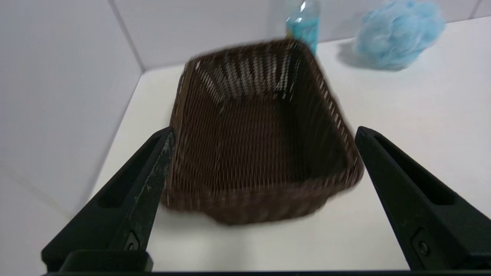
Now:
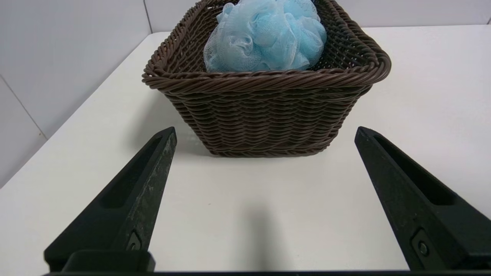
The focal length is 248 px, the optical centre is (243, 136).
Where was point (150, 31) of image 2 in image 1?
[142, 70]
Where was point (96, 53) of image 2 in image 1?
[102, 120]
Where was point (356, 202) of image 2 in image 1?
[348, 261]
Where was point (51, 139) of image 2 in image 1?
hidden
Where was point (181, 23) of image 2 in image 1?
[177, 106]
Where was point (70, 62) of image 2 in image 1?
[82, 141]
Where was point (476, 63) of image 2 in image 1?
[457, 78]
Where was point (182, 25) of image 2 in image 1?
[179, 108]
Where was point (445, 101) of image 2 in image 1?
[427, 132]
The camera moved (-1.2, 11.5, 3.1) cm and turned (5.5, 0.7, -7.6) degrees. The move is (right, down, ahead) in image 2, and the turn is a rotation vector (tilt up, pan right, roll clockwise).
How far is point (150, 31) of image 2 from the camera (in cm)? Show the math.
In image 1: (142, 70)
Lens distortion: small
With the camera's turn undone = (142, 70) rotated by (-5.5, -0.7, 7.6) degrees = (149, 82)
Disparity in y = 82 - 31 = 51 px
Pixels from centre = 82 - 136 = -54 px
Depth = (focal length * move down - pixels from centre * move ahead) / disparity = (248 * 11.5 - (-54) * 3.1) / 51 = (2852 - (-167.4)) / 51 = 3019.4 / 51 = 59.2 cm
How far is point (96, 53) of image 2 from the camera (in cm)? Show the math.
In image 1: (102, 120)
Lens distortion: small
With the camera's turn undone = (102, 120) rotated by (-5.5, -0.7, 7.6) degrees = (101, 125)
Disparity in y = 125 - 53 = 72 px
Pixels from centre = 125 - 136 = -11 px
Depth = (focal length * move down - pixels from centre * move ahead) / disparity = (248 * 11.5 - (-11) * 3.1) / 72 = (2852 - (-34.1)) / 72 = 2886.1 / 72 = 40.1 cm
